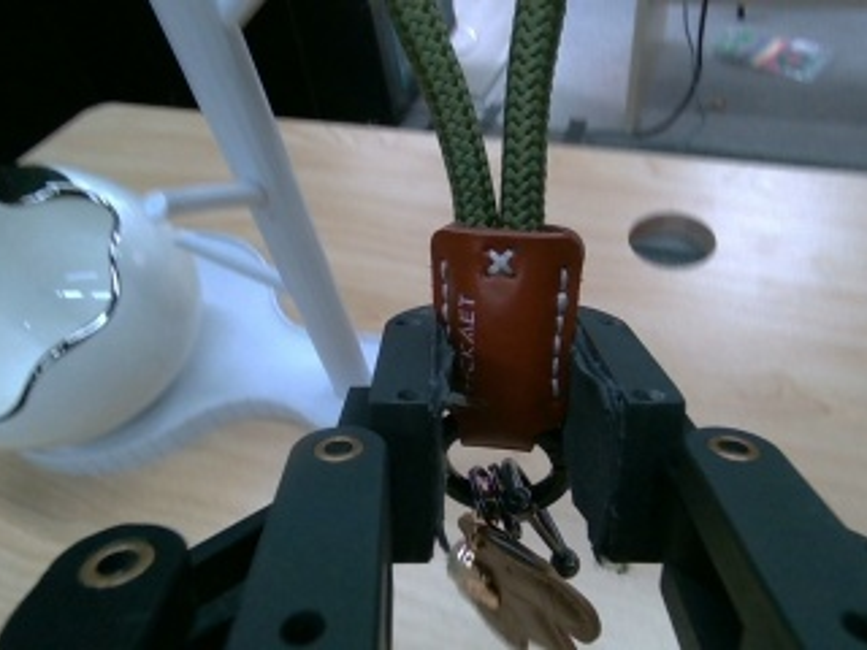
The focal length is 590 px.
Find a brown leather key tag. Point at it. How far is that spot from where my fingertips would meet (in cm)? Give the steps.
Where the fingertips would meet: at (500, 358), depth ~ 11.2 cm
Brown leather key tag: at (505, 272), depth ~ 8.5 cm
Forward = object depth - fingertip depth = 8.5 - 11.2 = -2.7 cm
Right of the fingertips ~ -0.1 cm
Down from the fingertips ~ -1.4 cm
Straight-line distance = sqrt(forward**2 + right**2 + down**2) = sqrt((-2.7)**2 + (-0.1)**2 + (-1.4)**2) = 3.0 cm
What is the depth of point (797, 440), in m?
0.258
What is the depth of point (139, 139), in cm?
51.1
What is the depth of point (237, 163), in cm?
19.0
